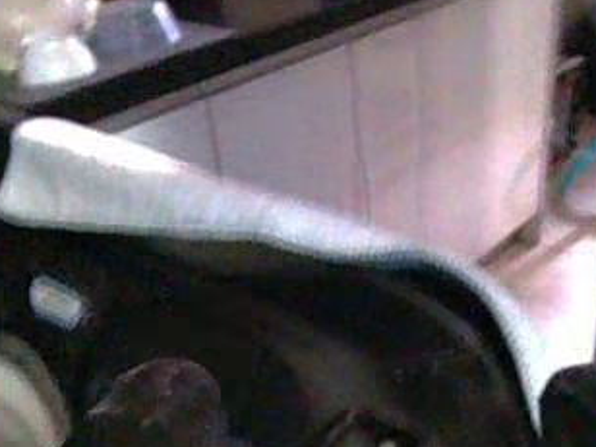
camera-to-spot at <560, 428> distance	91 mm
the spot at <124, 386> or the spot at <196, 142> nearer camera	the spot at <124, 386>
the spot at <327, 53> camera distance	1072 mm
